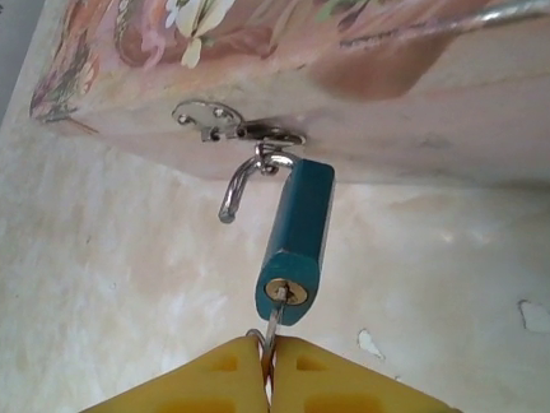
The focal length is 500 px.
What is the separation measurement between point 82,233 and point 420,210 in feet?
0.851

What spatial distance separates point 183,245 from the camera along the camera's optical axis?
0.250 metres

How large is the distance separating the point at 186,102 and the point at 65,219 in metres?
0.292

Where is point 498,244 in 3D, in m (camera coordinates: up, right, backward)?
(-0.010, 0.061, -0.139)

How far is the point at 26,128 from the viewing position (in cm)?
53.1

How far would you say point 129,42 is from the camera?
0.146 m

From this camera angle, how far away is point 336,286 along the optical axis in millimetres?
175

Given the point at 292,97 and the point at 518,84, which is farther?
the point at 292,97

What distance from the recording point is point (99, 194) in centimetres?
34.0

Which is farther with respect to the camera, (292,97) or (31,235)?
(31,235)

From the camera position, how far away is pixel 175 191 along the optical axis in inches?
10.59

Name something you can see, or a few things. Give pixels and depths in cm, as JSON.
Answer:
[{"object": "padlock", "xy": [297, 228], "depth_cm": 9.6}]

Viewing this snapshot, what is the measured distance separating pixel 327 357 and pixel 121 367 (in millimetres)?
207

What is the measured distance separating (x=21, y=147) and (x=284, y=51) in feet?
1.696

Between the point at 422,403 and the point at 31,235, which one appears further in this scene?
the point at 31,235

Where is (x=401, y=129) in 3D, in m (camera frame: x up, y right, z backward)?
(0.017, 0.027, -0.108)

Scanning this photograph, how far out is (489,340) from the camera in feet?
0.440

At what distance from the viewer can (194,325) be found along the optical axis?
22.6cm
